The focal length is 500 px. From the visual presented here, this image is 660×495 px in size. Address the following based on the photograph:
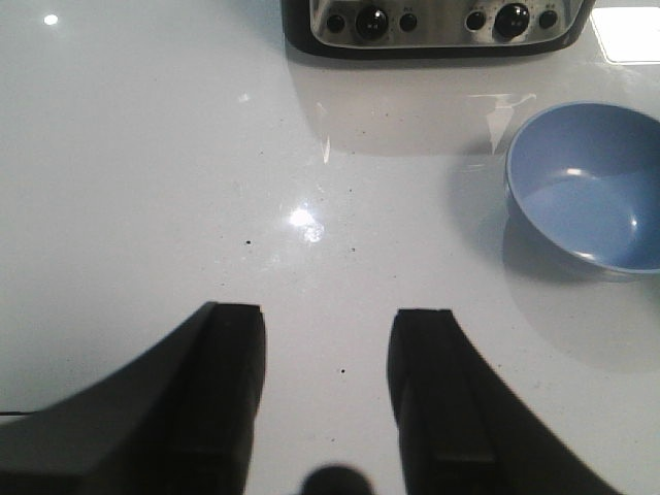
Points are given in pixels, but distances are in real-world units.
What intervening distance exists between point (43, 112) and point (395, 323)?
17.34 inches

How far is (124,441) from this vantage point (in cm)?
6.6

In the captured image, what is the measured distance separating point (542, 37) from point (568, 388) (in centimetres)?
28.4

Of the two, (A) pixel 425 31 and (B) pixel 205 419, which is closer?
(B) pixel 205 419

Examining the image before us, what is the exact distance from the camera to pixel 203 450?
0.076 m

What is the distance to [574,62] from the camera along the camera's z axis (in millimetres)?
463

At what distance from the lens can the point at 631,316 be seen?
342 mm

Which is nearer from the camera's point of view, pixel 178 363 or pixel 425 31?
pixel 178 363

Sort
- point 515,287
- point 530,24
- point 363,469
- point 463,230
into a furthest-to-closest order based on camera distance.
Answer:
point 530,24 → point 463,230 → point 515,287 → point 363,469

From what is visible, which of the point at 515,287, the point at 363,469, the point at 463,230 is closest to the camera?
the point at 363,469

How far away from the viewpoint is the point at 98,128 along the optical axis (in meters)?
0.432

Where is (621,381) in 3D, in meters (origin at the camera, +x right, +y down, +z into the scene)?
(0.182, 0.098, 0.320)

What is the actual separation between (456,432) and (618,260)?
0.334 meters

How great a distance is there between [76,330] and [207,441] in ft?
1.014

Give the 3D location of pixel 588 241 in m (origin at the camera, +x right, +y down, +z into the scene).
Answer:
(0.186, 0.012, 0.368)

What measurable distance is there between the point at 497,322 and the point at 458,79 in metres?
0.226

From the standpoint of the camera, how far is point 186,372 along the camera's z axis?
0.088 metres

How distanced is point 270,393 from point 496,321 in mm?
156

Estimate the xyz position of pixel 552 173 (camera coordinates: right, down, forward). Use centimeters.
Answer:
(16.9, -3.9, 38.9)

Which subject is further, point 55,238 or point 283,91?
point 283,91

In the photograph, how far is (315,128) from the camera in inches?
16.90

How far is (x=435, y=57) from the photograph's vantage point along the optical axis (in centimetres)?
44.8

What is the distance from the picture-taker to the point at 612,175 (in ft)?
1.257
